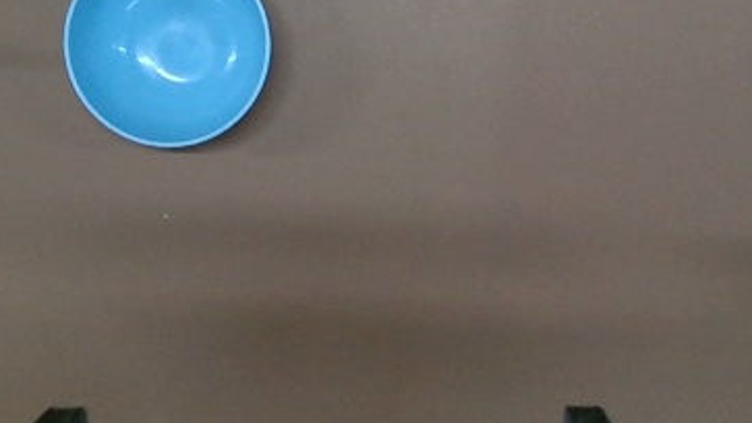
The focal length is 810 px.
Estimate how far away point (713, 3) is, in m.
0.58
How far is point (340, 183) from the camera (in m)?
0.59
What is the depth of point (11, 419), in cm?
59.3
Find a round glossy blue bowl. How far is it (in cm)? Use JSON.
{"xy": [168, 34], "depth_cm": 56.0}
